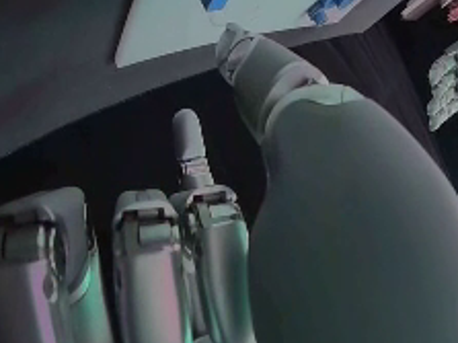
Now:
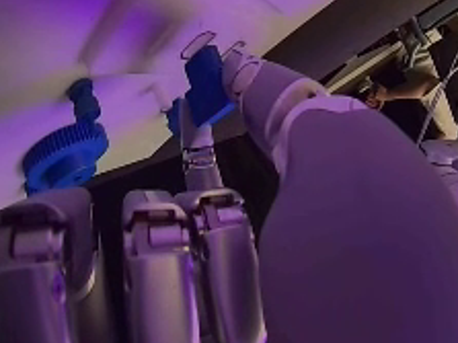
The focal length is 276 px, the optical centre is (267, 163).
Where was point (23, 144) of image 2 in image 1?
out of view
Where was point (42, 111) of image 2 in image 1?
out of view
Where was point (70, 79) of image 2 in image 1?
out of view
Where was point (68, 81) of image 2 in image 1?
out of view
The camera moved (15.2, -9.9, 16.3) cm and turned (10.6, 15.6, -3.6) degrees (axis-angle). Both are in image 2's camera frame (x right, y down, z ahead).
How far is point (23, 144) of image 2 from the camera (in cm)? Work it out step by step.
In image 1: out of view, so can't triangulate
Depth ≈ 12.3 cm
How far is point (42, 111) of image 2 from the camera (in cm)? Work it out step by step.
In image 1: out of view, so can't triangulate
Depth ≈ 11.4 cm
